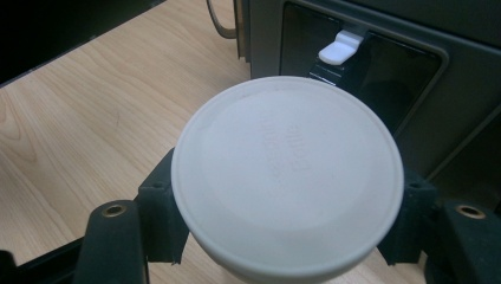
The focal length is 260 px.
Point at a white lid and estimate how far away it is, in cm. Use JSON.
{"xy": [287, 178], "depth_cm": 7.3}
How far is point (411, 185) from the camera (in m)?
0.07
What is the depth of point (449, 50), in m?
0.14
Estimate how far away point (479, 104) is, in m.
0.14
